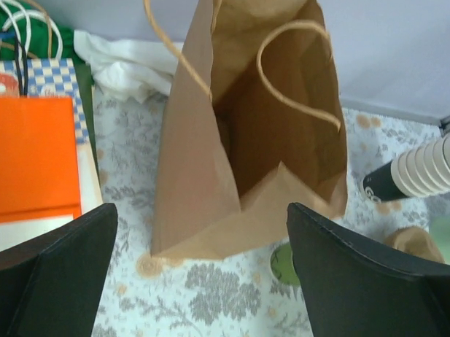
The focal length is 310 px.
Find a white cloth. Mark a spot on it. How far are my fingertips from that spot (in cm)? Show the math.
Where the fingertips would meet: at (203, 205), depth ≈ 14.9 cm
White cloth: at (132, 63), depth ≈ 53.9 cm
Forward = object depth - fingertip depth = 53.9 - 14.9 = 39.0 cm
Right of the fingertips ≈ -12.8 cm
Down from the fingertips ≈ -19.4 cm
Total distance = sqrt(forward^2 + right^2 + down^2) = sqrt(39.0^2 + (-12.8)^2 + (-19.4)^2) = 45.4 cm
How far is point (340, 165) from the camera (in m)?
0.277
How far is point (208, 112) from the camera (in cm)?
24.7
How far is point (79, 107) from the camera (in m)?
0.468
